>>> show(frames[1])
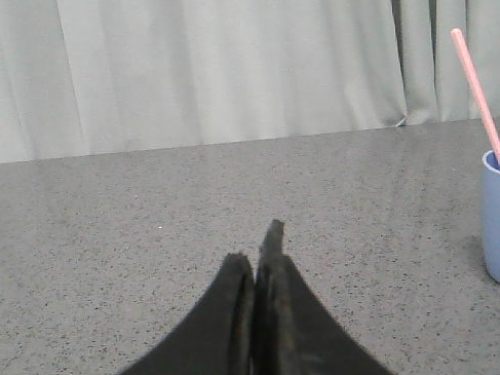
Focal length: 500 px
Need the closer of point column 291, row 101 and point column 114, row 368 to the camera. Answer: Point column 114, row 368.
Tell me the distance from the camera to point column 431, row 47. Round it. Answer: 79 centimeters.
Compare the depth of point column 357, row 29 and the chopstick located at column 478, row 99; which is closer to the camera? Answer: The chopstick located at column 478, row 99.
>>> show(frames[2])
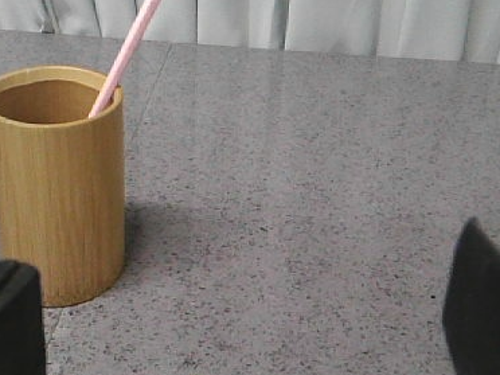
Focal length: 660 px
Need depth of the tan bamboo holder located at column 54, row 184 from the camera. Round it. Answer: 37 centimeters.
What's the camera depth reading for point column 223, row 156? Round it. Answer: 59 centimeters.
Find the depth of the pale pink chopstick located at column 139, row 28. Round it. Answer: 37 centimeters.
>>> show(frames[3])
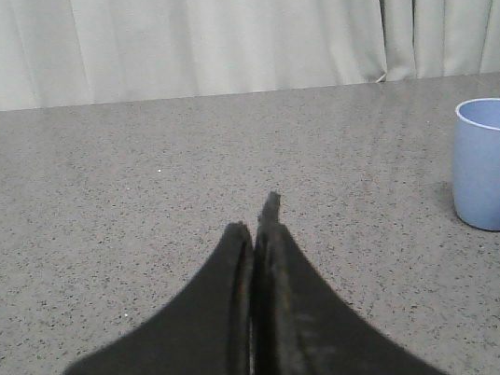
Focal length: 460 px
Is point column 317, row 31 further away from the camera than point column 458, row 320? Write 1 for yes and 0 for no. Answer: 1
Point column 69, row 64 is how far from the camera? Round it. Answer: 77 centimeters.
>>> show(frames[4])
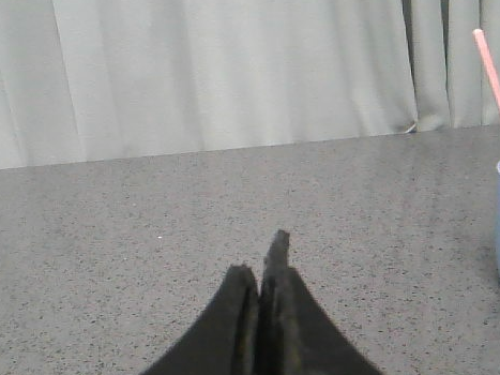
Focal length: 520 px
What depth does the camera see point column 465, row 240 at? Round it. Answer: 51 centimeters.
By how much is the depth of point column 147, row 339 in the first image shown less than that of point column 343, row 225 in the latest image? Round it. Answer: 16 centimeters.
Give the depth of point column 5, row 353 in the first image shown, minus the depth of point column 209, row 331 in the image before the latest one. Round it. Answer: 33 centimeters.
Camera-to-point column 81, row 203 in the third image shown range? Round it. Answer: 51 centimeters.
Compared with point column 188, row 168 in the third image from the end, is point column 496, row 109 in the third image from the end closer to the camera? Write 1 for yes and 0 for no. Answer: 0
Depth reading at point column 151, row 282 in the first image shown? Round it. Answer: 48 centimeters.
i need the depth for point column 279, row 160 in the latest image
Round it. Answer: 77 centimeters.
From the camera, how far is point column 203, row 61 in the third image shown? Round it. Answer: 79 centimeters.
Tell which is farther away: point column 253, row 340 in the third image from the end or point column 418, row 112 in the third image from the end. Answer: Point column 418, row 112 in the third image from the end.
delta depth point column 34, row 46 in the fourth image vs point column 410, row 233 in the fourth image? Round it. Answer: 22 centimeters.
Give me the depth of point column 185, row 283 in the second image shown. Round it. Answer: 45 centimeters.
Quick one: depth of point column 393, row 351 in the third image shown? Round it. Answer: 7 centimeters.
